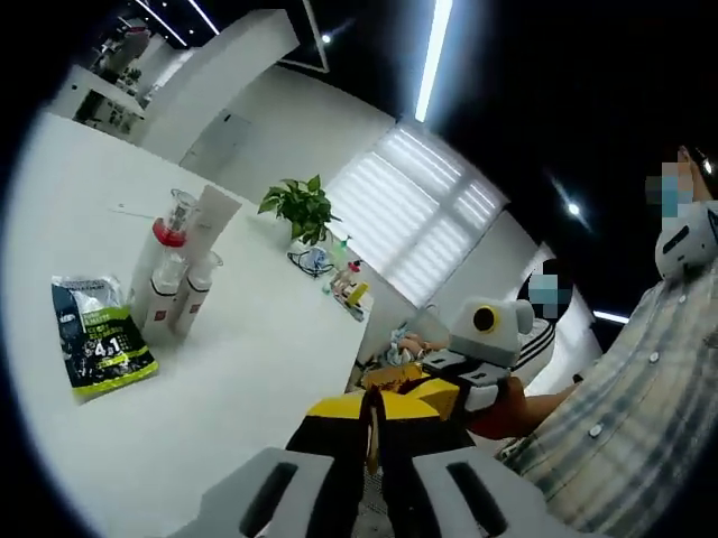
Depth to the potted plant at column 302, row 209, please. 39.6in
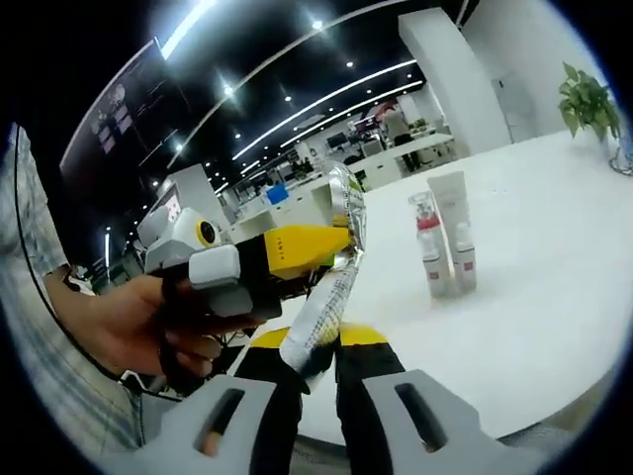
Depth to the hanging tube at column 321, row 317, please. 3.7in
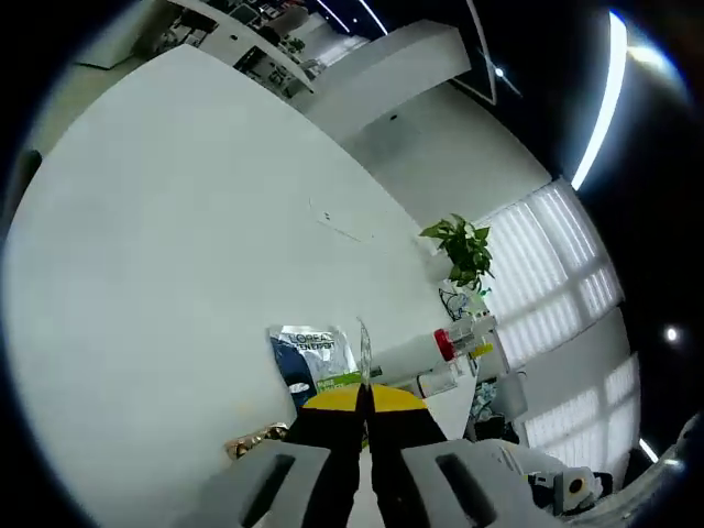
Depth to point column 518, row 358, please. 78.7in
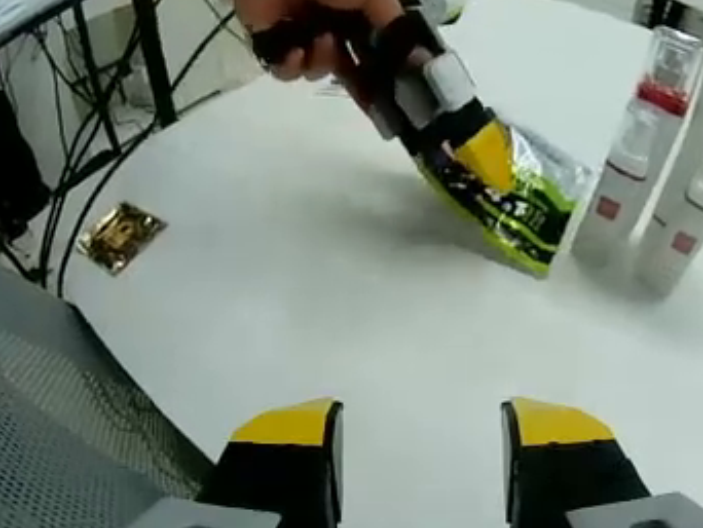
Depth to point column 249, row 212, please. 12.8in
